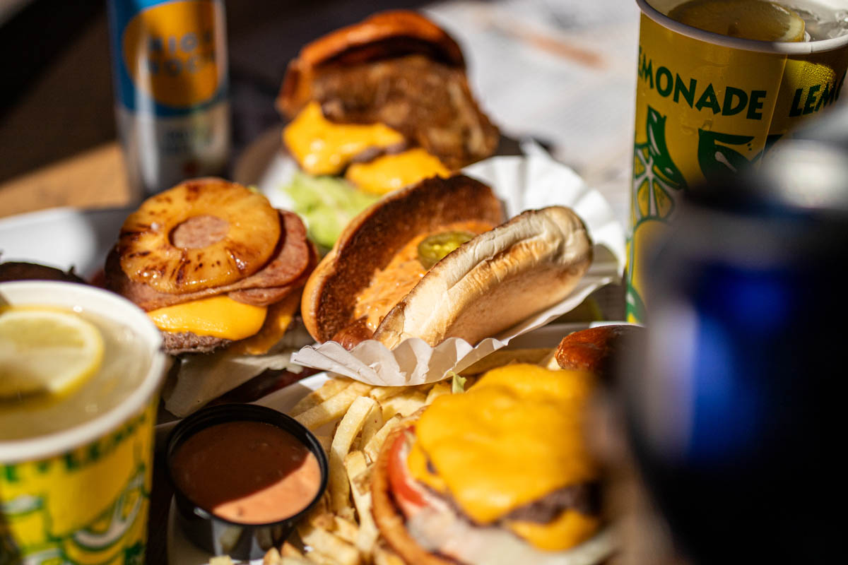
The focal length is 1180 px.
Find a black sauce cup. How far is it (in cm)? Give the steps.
Location: (222, 527)
Endpoints: (227, 553), (249, 404)
Size in pixels = √((249 − 227)² + (553 − 404)²) = 151 px
Physical size ≈ 5.9 cm
Depth = focal length × physical size ÷ size in pixels = 1180 × 5.9 ÷ 151 = 46.1 cm
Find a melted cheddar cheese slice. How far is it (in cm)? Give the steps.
Location: (508, 440)
Endpoints: (416, 479), (591, 390)
Size in pixels = √((591 − 416)² + (479 − 390)²) = 196 px
Physical size ≈ 7.1 cm
Depth = focal length × physical size ÷ size in pixels = 1180 × 7.1 ÷ 196 = 42.7 cm
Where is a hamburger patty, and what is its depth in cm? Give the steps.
Location: (410, 104)
Endpoints: (317, 73), (499, 138)
Size in pixels = √((499 − 317)² + (138 − 73)²) = 193 px
Physical size ≈ 12.3 cm
Depth = focal length × physical size ÷ size in pixels = 1180 × 12.3 ÷ 193 = 75.2 cm
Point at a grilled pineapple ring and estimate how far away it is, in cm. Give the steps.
Location: (209, 258)
Endpoints: (119, 253), (279, 219)
Size in pixels = √((279 − 119)² + (253 − 219)²) = 164 px
Physical size ≈ 7.8 cm
Depth = focal length × physical size ÷ size in pixels = 1180 × 7.8 ÷ 164 = 56.1 cm
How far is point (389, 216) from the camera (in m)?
0.58
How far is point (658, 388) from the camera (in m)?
0.36
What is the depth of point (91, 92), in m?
0.87
